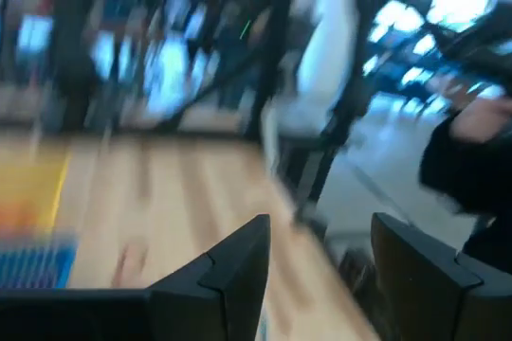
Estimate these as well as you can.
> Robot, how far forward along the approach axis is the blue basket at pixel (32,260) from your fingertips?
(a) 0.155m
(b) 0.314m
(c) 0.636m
a
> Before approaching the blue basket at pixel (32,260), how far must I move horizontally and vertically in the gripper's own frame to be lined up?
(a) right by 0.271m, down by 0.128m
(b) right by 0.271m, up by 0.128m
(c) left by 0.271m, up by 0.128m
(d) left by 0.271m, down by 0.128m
d
